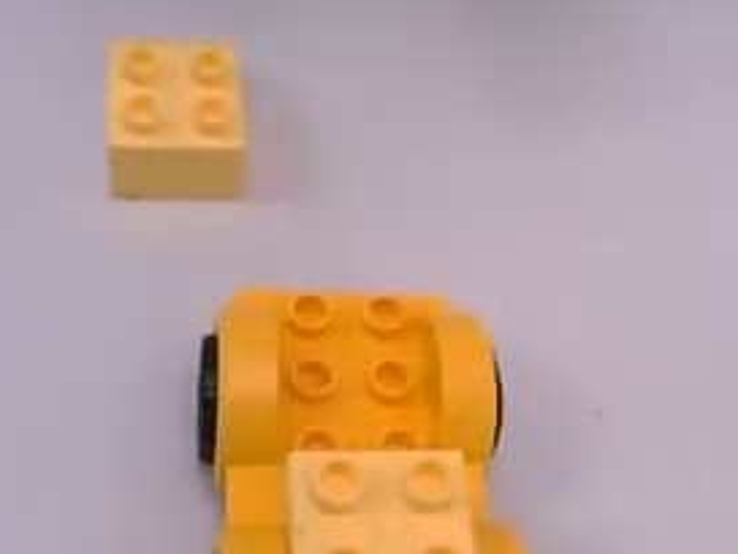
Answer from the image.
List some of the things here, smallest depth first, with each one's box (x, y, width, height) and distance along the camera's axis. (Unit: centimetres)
- yellow toy block: [201, 288, 301, 193]; 21.4 cm
- yellow toy block: [106, 41, 141, 157]; 25.2 cm

